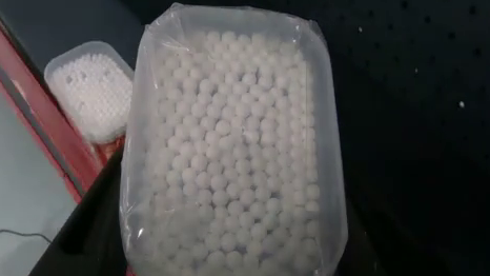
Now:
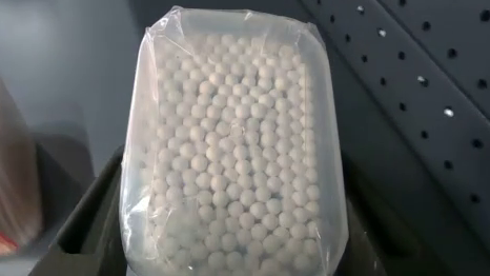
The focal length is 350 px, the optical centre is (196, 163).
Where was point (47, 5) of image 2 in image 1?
[76, 26]
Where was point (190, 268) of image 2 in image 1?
moved
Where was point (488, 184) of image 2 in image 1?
[370, 48]
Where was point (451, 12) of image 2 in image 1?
out of view
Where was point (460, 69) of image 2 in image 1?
out of view
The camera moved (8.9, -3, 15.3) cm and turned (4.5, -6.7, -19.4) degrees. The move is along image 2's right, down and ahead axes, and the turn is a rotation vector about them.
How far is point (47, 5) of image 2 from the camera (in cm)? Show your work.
Match in image 1: (76, 26)
Lens distortion: small
Without the rotation = (76, 26) rotated by (-4.5, 6.7, 19.4) degrees = (167, 36)
Parallax in x = 167 - 47 = 120 px
Pixels from centre = 167 - 196 = -29 px
Depth = (focal length × move right - pixels from centre × move ahead) / parallax = (350 × 8.9 - (-29) × 15.3) / 120 = (3115 - (-443.7)) / 120 = 3558.7 / 120 = 29.7 cm
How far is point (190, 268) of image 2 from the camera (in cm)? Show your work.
Match in image 1: it moved, so can't triangulate
Depth ≈ 8.2 cm
